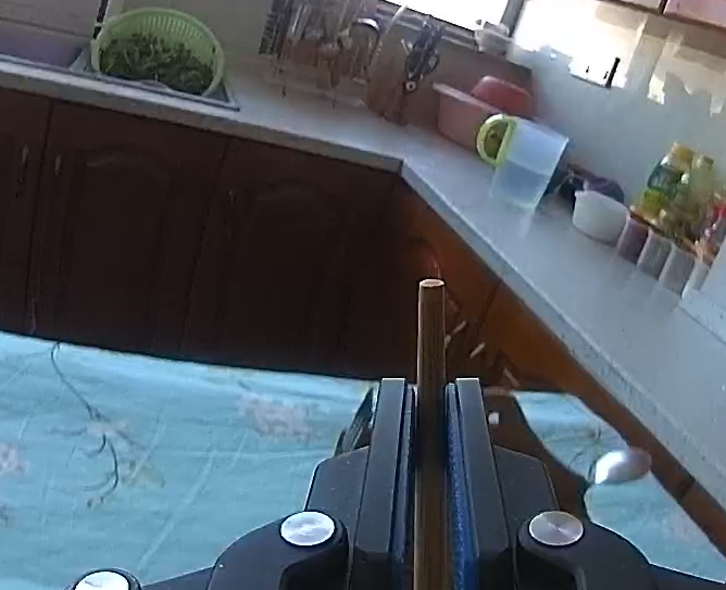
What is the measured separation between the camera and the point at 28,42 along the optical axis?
1506mm

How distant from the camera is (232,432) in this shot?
561mm

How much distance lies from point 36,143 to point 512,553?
135.9cm

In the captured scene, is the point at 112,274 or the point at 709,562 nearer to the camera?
the point at 709,562

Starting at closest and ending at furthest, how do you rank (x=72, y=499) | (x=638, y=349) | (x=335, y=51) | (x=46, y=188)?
1. (x=72, y=499)
2. (x=638, y=349)
3. (x=46, y=188)
4. (x=335, y=51)

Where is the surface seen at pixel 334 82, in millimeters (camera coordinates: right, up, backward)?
(-86, 590, -1854)

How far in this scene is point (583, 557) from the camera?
0.073m

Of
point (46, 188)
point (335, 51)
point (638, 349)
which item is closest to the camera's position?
point (638, 349)

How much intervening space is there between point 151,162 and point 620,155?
1112mm

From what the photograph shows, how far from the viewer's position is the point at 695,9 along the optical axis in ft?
3.573

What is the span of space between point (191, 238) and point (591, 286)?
0.811 m

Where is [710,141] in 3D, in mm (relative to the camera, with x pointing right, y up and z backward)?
(744, 320, -1318)

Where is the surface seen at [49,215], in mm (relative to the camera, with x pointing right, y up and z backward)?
(-644, 148, -1297)

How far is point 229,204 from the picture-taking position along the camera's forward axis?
1394 millimetres

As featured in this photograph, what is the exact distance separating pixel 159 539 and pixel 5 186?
1061 millimetres

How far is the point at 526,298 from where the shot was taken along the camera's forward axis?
990 millimetres

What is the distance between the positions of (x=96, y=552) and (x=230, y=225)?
106.5 cm

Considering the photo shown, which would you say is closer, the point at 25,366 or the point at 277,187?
the point at 25,366

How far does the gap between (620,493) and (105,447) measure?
461mm

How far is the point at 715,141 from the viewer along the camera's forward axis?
130.2cm

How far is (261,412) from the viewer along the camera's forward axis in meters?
0.599

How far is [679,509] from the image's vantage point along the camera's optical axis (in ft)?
1.986
